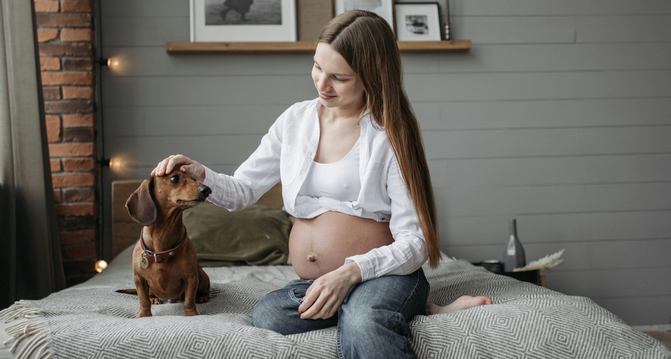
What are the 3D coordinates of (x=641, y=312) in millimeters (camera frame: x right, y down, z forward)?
(1826, 792, 3133)

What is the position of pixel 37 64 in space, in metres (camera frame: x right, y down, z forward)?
(-1.32, -0.51, 2.32)

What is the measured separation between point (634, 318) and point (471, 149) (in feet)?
4.64

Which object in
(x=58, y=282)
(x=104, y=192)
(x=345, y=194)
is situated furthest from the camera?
(x=104, y=192)

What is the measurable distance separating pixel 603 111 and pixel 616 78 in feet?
0.71

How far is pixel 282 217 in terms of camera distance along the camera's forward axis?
260 cm

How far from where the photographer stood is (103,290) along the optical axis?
5.80ft

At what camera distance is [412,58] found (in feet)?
9.93

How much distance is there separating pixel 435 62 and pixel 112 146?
73.7 inches

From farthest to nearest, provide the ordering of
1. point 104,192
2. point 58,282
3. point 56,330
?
point 104,192, point 58,282, point 56,330

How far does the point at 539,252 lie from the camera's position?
3076 mm

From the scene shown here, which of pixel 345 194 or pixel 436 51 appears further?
pixel 436 51

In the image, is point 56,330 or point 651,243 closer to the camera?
point 56,330

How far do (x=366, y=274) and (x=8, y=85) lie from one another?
180cm

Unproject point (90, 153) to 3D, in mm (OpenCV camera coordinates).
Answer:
(-1275, -137, 2736)

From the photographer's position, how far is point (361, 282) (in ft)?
4.13

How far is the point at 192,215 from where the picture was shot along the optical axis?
2500 millimetres

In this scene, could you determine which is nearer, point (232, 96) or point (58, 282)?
point (58, 282)

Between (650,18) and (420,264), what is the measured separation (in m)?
2.72

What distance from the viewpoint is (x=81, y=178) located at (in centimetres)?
274

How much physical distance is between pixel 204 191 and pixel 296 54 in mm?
1866

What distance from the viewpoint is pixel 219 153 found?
2.95 metres

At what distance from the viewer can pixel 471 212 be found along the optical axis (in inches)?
121
